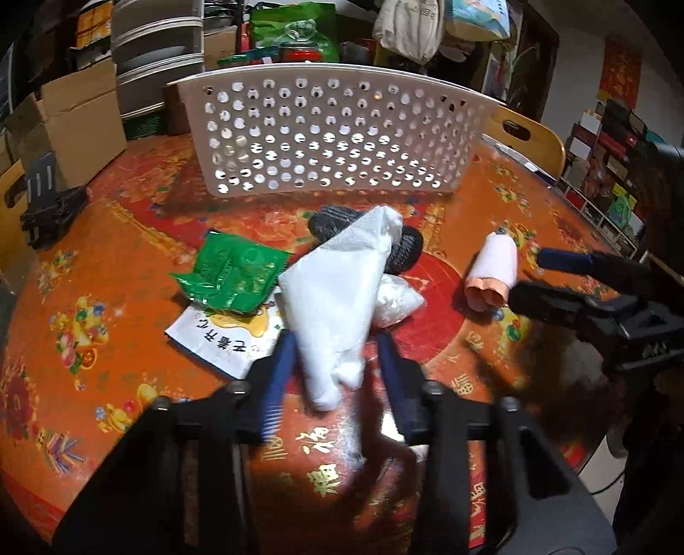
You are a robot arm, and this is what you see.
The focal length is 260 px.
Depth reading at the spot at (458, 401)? 0.068 m
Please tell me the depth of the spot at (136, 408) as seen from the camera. 0.097 m
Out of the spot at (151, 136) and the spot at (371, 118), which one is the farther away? The spot at (151, 136)
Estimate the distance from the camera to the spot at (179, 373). 0.117 m
